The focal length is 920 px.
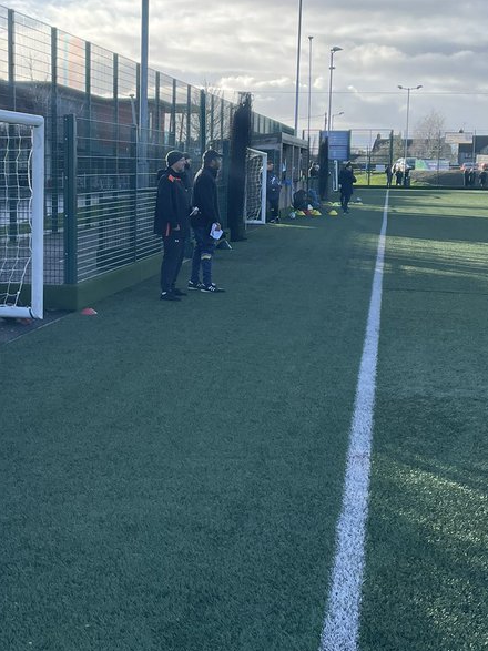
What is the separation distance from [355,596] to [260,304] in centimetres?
814

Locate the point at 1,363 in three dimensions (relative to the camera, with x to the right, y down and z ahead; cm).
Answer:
(-217, 34, 812)

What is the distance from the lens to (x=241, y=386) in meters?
7.52

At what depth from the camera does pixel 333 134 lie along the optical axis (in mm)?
52271

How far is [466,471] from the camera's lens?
5624 millimetres

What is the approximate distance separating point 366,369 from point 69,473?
365cm

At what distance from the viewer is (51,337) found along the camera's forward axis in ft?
30.7

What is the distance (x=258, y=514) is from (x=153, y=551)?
0.71 meters

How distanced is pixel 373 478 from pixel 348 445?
64 centimetres

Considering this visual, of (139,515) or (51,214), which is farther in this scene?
(51,214)

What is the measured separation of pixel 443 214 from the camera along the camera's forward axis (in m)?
32.5

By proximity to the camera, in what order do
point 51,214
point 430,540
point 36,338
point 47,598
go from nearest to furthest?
1. point 47,598
2. point 430,540
3. point 36,338
4. point 51,214

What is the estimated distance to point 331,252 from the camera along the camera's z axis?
18916mm

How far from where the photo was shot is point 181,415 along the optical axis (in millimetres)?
6610

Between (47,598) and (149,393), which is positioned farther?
(149,393)

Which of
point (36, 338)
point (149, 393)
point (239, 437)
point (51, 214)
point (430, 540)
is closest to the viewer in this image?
point (430, 540)

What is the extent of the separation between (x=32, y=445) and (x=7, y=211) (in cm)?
552

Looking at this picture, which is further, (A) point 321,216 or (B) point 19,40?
(A) point 321,216

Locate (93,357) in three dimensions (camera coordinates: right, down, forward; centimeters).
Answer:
(-139, 30, 843)

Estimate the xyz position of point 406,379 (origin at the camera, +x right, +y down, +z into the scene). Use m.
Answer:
(1.36, 0.45, 7.93)

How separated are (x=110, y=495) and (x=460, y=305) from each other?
810 cm

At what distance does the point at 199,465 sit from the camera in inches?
218

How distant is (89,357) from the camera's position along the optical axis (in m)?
8.42
